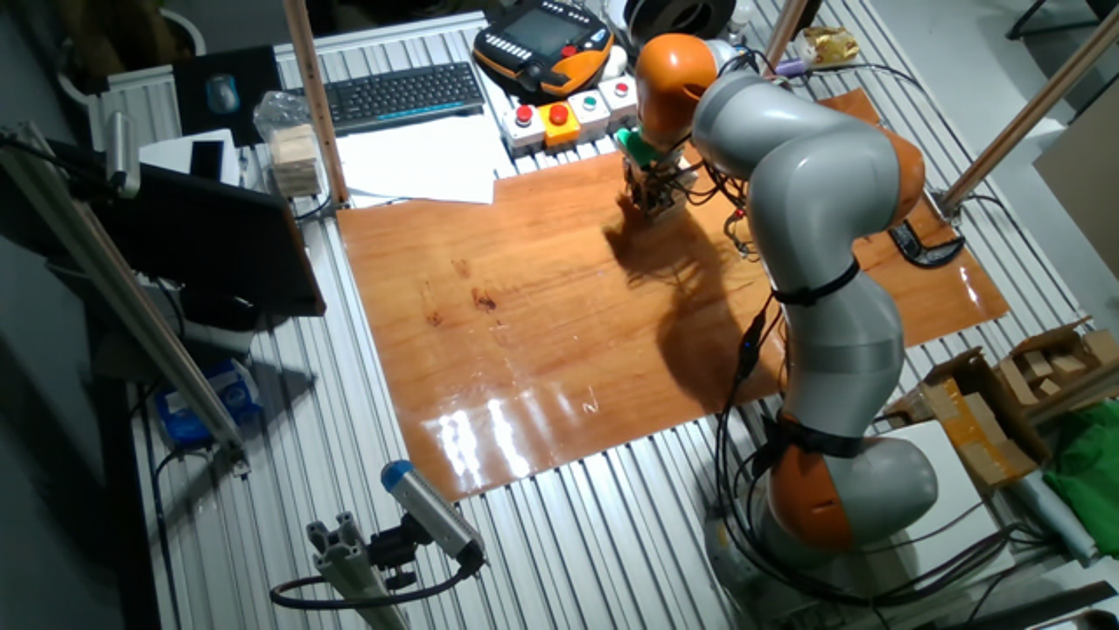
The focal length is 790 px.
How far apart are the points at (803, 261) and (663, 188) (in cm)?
59.7
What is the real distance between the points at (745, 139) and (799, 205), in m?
0.185
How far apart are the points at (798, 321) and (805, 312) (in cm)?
2.1
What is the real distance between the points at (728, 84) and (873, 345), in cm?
40.2
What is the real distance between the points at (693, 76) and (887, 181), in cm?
39.0
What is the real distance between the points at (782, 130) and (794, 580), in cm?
64.0
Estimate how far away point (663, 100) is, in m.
1.210
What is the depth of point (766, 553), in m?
1.154
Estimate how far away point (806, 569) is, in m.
1.134
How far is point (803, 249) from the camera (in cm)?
90.1
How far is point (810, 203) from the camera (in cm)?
88.5
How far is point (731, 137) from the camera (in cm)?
104.4
